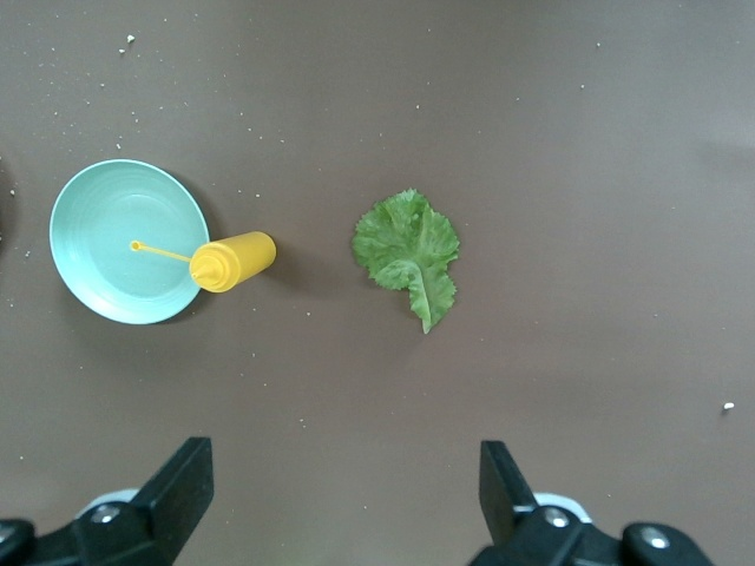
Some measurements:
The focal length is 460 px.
To come at the yellow squeeze bottle near (227, 262) from its side facing the gripper, should you approach it from its right or left, in the camera's view? -> Right.
Sliding the yellow squeeze bottle near (227, 262) straight sideways out of the frame, which way is the shorter trip, right or left? -> Left.
